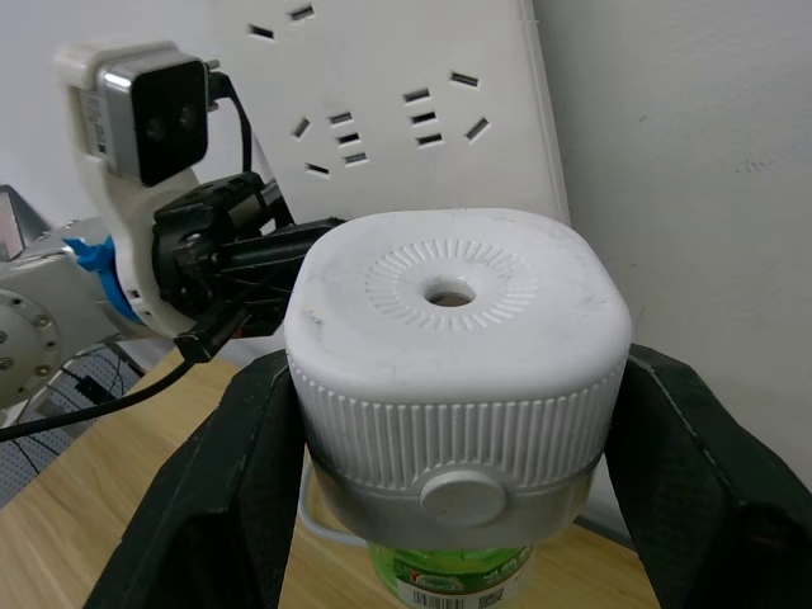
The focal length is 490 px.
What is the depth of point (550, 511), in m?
0.081
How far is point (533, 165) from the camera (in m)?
0.140
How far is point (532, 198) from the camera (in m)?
0.146
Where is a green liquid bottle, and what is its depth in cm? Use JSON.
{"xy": [452, 576], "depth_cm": 9.2}
